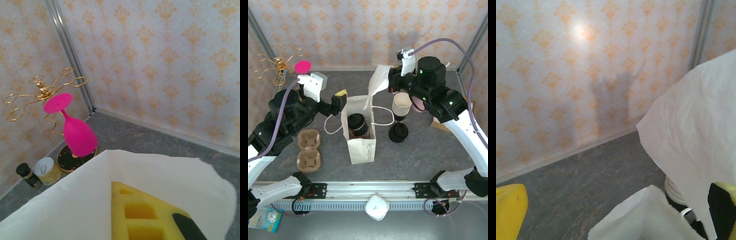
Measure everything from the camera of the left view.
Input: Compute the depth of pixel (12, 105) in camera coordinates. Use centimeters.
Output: approx. 68.8 cm
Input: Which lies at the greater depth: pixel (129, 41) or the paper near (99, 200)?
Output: pixel (129, 41)
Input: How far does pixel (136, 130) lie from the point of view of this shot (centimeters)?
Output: approx. 78.0 cm
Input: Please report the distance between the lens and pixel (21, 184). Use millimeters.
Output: approx. 698 mm
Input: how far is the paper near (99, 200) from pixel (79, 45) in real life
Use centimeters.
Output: approx. 79.2 cm
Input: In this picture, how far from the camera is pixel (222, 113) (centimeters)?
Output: approx. 58.9 cm
